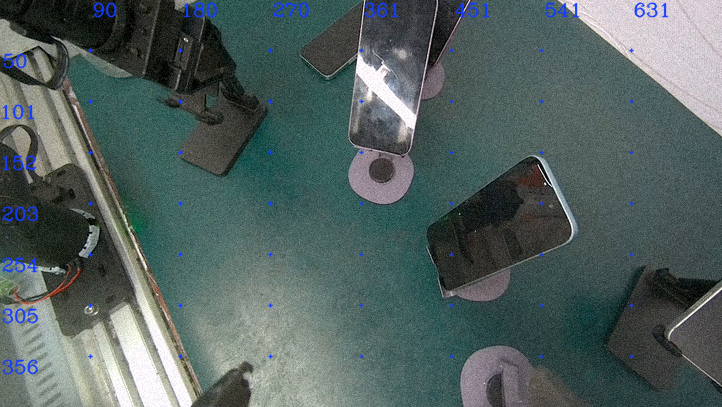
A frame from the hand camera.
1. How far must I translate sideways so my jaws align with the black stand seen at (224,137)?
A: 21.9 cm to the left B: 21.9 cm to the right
A: 21.9 cm to the left
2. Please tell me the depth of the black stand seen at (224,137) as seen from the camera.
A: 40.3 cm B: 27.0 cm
A: 40.3 cm
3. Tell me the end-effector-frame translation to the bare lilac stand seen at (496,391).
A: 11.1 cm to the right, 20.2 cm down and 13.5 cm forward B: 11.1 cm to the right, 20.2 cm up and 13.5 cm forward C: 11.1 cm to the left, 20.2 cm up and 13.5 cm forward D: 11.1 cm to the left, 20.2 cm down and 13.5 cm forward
A: 11.1 cm to the right, 20.2 cm down and 13.5 cm forward
